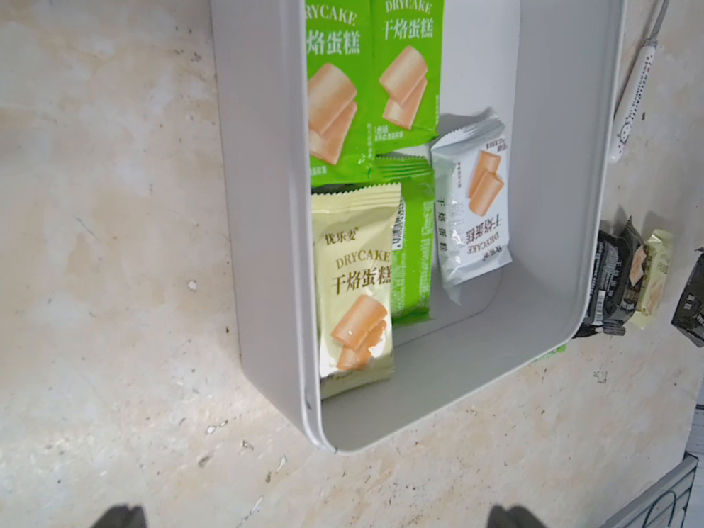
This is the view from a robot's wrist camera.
How far sideways must you move the gripper to be aligned with the white packet?
A: left: 8.5 centimeters
B: right: 8.5 centimeters
Answer: B: right: 8.5 centimeters
What depth would a depth sensor at the camera report for the white packet?
A: 14.6 centimeters
B: 23.7 centimeters
C: 9.0 centimeters
Answer: B: 23.7 centimeters
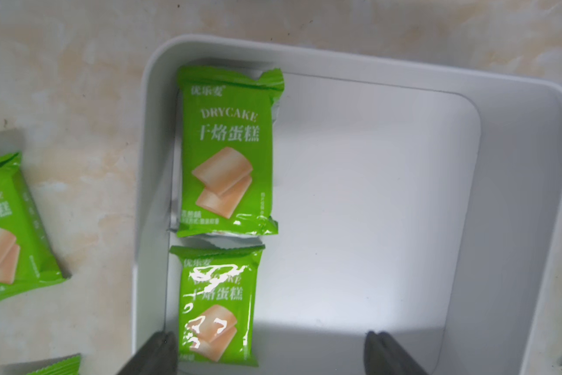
How far sideways must you move the gripper to be aligned with the shallow white plastic storage box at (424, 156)?
A: left: 9.9 centimeters
B: right: 9.9 centimeters
Answer: B: right: 9.9 centimeters
What depth would a depth sensor at the camera report for the shallow white plastic storage box?
A: 32.5 centimeters
B: 17.5 centimeters
Answer: B: 17.5 centimeters
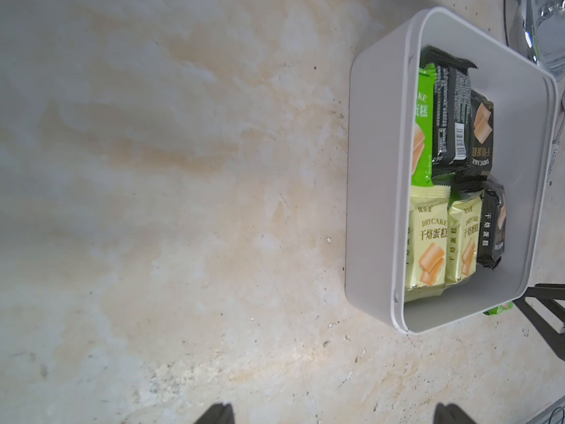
How far sideways must you move the gripper to be aligned with the storage box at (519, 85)?
A: right: 17.0 centimeters
B: left: 17.0 centimeters
Answer: A: right: 17.0 centimeters
What depth would a depth sensor at the camera report for the storage box?
A: 11.1 centimeters
B: 23.6 centimeters
Answer: B: 23.6 centimeters
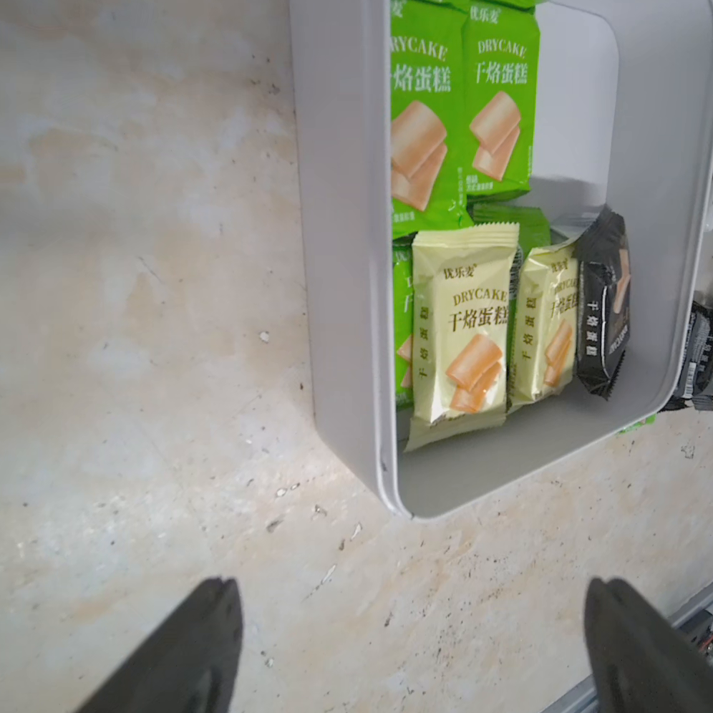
How far sideways must you move the gripper to be aligned with the storage box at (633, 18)?
A: right: 11.0 centimeters
B: left: 11.0 centimeters
Answer: A: right: 11.0 centimeters
What depth would a depth sensor at the camera report for the green cookie packet at (433, 141)?
A: 16.0 centimeters
B: 32.3 centimeters
C: 7.9 centimeters
Answer: A: 16.0 centimeters
